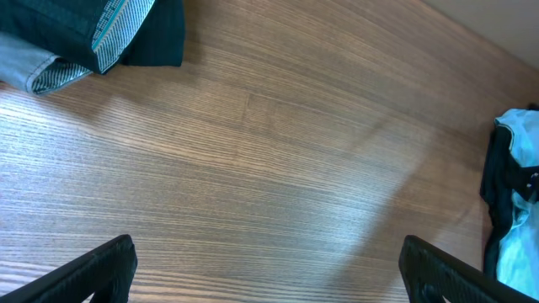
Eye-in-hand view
How far do I need to slide sideways to line up with the cloth at column 34, row 70? Answer: left 17.1 cm
How far from the camera would you say the cloth at column 34, row 70 is? Answer: 19.8 cm
up or down in the picture so the gripper points at the cloth at column 34, row 70 Answer: up
